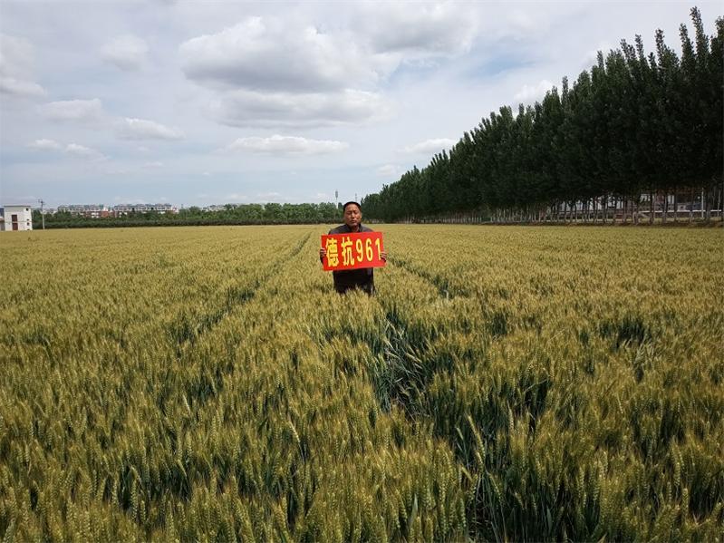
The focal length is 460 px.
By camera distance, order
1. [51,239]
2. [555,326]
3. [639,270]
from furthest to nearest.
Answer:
[51,239]
[639,270]
[555,326]

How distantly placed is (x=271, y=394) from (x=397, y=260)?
1241cm

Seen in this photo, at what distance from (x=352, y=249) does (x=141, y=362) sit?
3390 millimetres

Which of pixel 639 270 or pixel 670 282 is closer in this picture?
pixel 670 282

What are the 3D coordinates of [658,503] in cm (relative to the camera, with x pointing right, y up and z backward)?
(118, -93, -184)

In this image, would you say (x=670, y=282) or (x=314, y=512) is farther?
(x=670, y=282)

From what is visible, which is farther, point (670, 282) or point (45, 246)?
point (45, 246)

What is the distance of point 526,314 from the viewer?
465 cm

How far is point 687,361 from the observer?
2.91m

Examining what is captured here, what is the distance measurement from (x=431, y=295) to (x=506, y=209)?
67258 mm

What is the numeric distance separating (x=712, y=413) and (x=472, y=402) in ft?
3.82

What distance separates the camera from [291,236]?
4471 cm

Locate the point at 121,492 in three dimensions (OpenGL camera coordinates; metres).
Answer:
(-1.01, -0.93, -1.93)

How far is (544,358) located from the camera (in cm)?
307

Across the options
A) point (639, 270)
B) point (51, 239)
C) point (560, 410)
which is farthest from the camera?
point (51, 239)

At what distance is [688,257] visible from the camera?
39.0ft

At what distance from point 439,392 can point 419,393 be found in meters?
0.27

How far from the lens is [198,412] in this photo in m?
2.47

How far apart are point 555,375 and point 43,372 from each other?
3.53 m

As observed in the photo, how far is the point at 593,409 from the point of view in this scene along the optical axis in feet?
7.11

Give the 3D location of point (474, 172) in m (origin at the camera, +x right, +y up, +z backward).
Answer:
(16.47, 14.47, -67.52)

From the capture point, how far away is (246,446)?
2.05 m

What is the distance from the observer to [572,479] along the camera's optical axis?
5.96 feet
